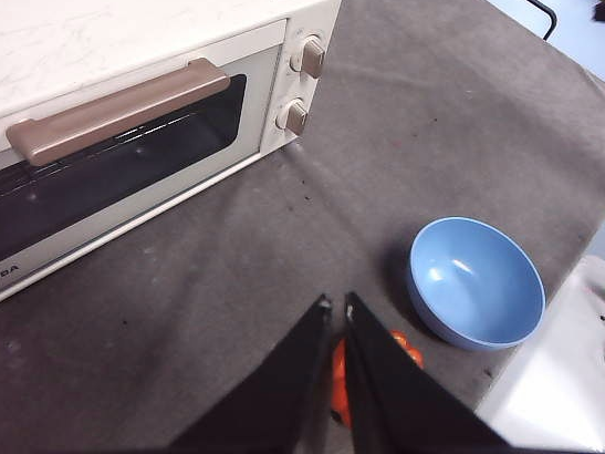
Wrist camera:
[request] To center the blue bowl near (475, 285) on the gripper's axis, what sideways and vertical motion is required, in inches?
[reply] To center the blue bowl near (475, 285) on the tool axis, the gripper moves 5.6 inches to the right and 8.1 inches down.
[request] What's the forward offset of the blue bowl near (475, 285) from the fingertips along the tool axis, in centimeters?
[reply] Projected onto the approach axis, the distance from the fingertips to the blue bowl near (475, 285) comes to 34.1 centimeters.
